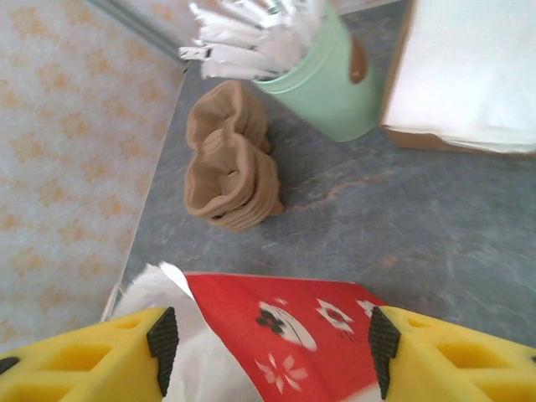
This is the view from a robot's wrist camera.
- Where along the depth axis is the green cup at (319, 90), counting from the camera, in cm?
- approximately 33.8 cm
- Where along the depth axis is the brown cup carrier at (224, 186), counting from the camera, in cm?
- approximately 45.3 cm
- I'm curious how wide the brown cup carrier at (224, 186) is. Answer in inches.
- approximately 4.9 in
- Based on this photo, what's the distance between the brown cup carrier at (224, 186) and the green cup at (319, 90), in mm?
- approximately 189 mm
